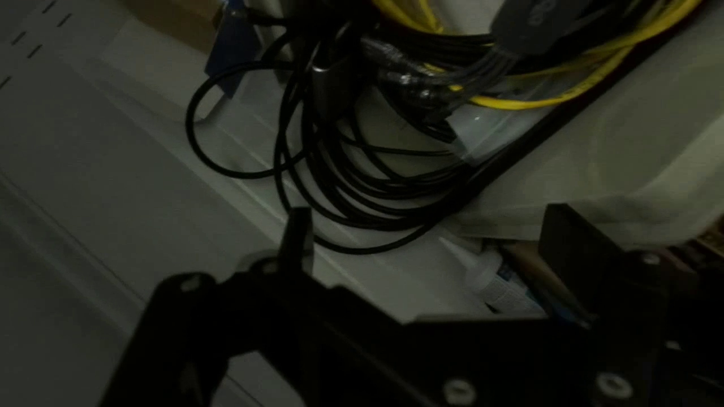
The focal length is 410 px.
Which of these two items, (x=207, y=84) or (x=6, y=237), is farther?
(x=6, y=237)

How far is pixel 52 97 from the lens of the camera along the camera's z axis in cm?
39.8

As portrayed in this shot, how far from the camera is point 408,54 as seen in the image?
0.246 metres

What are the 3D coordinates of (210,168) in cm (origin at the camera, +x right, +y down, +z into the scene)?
(-13.4, -2.6, 35.8)

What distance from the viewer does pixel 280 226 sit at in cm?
37.8

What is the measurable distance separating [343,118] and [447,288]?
0.178 m

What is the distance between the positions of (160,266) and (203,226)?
0.173 ft

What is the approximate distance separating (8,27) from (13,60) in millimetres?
35

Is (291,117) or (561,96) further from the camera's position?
(291,117)

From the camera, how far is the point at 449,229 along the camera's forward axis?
14.15 inches

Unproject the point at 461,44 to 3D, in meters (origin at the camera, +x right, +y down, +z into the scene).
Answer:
(0.054, -0.086, 0.232)

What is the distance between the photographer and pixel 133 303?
0.372 m

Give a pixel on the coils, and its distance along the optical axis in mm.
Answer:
[351,204], 378 mm

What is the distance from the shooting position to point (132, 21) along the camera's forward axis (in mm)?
402

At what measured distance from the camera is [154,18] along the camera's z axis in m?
0.378

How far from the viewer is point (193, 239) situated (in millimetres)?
380

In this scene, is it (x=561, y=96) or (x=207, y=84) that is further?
(x=207, y=84)

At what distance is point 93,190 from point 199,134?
111 mm
